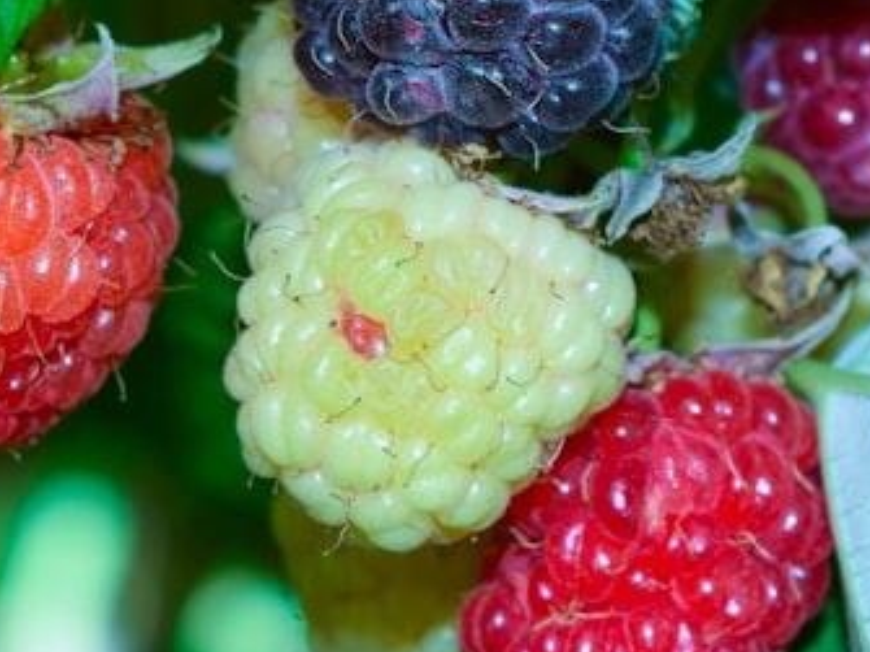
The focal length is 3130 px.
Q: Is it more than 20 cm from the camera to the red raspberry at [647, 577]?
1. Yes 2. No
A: 2
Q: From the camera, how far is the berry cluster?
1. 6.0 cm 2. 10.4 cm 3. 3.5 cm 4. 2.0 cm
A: 2
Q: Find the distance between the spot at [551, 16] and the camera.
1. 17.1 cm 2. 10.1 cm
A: 2
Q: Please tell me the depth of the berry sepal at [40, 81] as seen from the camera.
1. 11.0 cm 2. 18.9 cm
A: 1
